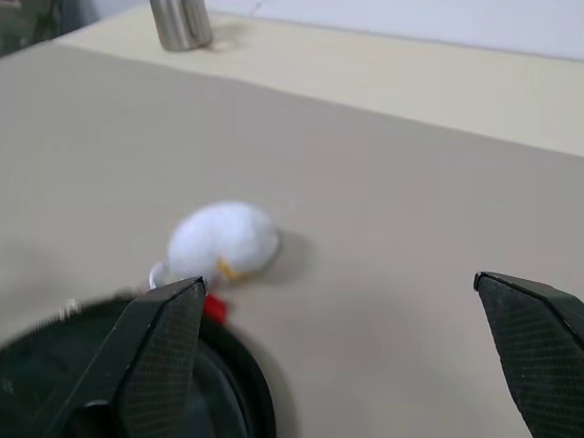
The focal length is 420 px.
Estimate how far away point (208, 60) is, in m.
0.574
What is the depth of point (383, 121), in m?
0.414
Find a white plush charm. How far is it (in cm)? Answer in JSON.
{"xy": [223, 242], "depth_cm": 24.5}
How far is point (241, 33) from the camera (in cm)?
63.8
